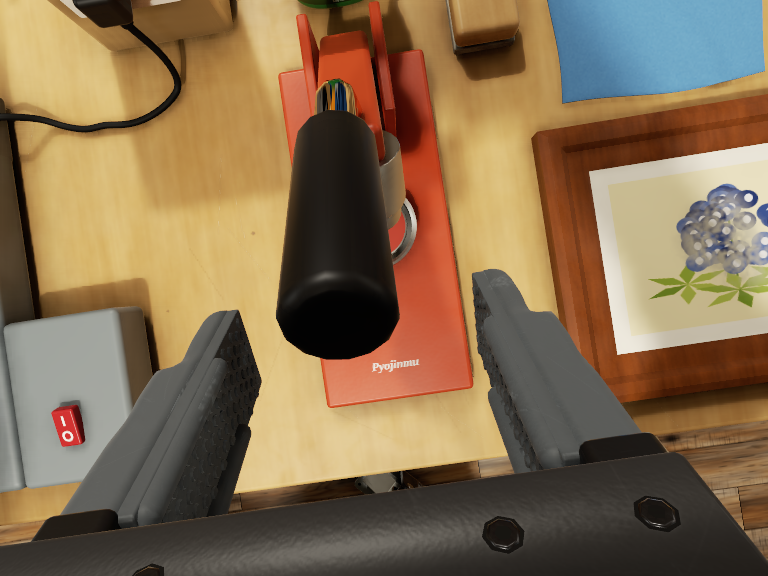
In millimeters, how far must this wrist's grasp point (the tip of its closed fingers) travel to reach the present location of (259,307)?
309

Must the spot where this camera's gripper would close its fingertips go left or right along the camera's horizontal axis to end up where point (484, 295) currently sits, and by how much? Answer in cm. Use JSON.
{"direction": "right", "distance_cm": 3.4}

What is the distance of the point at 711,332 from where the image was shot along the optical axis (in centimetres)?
41.3

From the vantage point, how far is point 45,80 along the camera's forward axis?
1.480ft

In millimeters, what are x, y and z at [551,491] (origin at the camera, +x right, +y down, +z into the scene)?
(21, 26, 61)

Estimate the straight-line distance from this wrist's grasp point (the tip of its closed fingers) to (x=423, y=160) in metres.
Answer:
0.297

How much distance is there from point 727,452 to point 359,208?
1571 mm

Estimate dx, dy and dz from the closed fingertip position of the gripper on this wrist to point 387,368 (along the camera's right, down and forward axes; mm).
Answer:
(10, 57, 267)

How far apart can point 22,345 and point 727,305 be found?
594 millimetres

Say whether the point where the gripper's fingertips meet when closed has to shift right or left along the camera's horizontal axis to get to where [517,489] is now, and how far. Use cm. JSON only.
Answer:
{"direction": "right", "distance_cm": 2.4}

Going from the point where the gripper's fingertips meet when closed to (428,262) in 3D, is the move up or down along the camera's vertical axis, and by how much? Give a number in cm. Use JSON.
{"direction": "up", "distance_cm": 3.5}

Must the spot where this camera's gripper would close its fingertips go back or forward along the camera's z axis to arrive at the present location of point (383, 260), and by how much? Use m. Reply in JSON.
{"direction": "back", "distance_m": 0.035}

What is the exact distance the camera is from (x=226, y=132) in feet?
1.458

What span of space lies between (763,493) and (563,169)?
1.402 metres

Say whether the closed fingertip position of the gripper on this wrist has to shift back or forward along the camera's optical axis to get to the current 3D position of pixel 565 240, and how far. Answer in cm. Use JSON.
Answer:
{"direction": "forward", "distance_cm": 25.8}

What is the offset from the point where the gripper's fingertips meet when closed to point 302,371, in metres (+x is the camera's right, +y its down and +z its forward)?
(-0.067, 0.063, 0.288)

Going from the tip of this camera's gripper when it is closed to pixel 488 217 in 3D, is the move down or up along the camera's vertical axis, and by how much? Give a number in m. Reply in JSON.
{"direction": "up", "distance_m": 0.076}

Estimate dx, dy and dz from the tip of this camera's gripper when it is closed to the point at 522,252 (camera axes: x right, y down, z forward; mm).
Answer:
(131, -45, 281)

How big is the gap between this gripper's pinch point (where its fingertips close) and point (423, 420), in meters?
0.306

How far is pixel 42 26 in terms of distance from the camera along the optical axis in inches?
17.76
